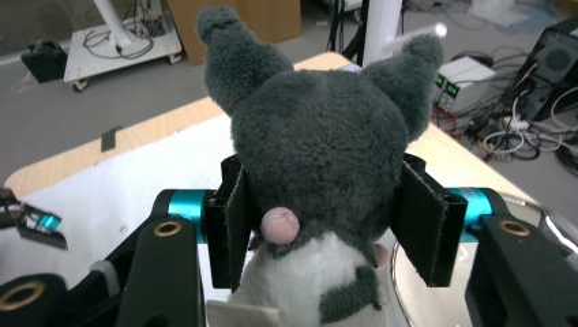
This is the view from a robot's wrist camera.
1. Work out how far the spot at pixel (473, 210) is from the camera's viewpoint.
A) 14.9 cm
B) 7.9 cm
B
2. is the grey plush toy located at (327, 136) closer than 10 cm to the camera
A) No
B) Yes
B
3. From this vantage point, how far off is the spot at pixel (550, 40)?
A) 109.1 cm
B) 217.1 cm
A
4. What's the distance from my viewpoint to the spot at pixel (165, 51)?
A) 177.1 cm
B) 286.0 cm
A
